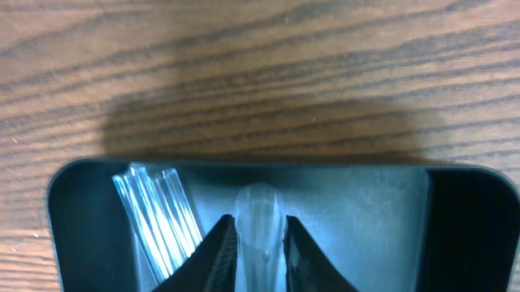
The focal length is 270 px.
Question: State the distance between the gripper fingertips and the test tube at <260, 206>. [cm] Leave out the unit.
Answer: 4.7

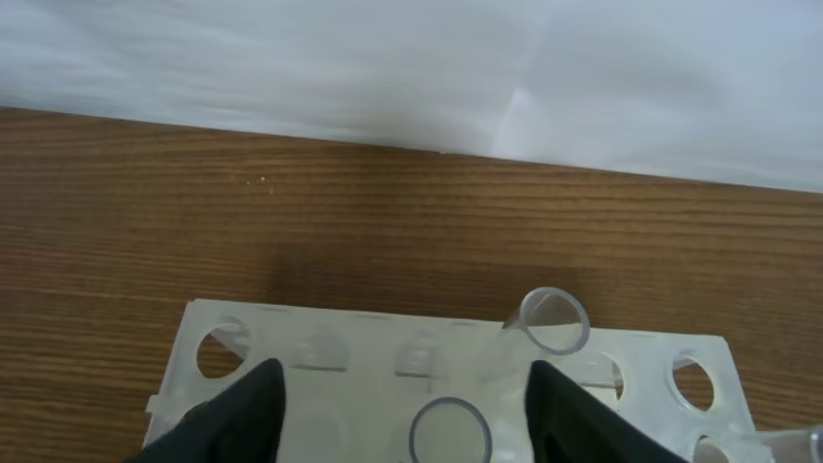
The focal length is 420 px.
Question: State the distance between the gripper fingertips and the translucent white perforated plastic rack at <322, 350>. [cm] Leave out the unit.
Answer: 4.3

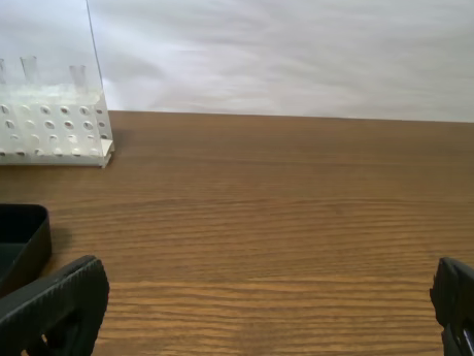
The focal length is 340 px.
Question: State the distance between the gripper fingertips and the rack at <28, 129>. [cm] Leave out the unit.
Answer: 43.9

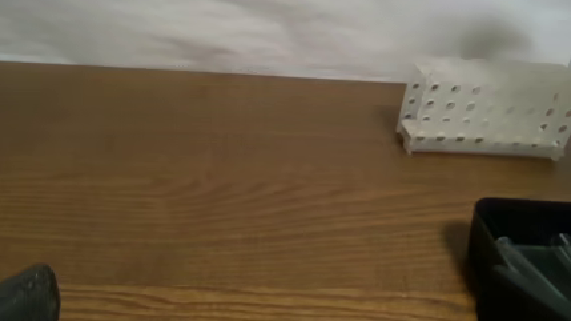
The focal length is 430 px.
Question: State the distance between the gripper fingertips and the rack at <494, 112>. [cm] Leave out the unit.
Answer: 43.9

